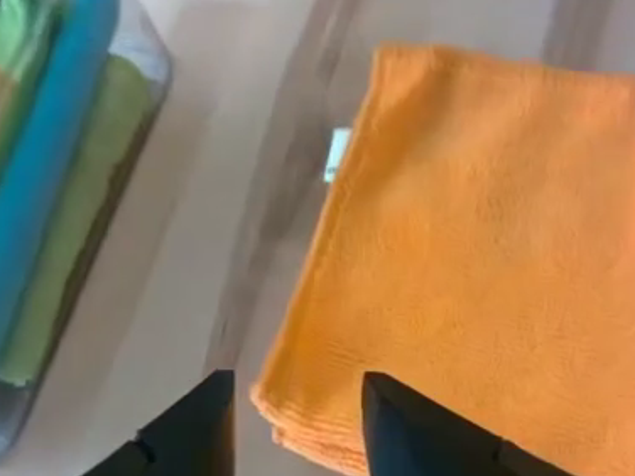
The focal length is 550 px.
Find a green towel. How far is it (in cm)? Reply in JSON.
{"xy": [122, 107], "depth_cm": 24.9}
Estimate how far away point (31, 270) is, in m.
0.229
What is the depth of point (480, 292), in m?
0.183
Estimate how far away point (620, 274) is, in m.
0.174
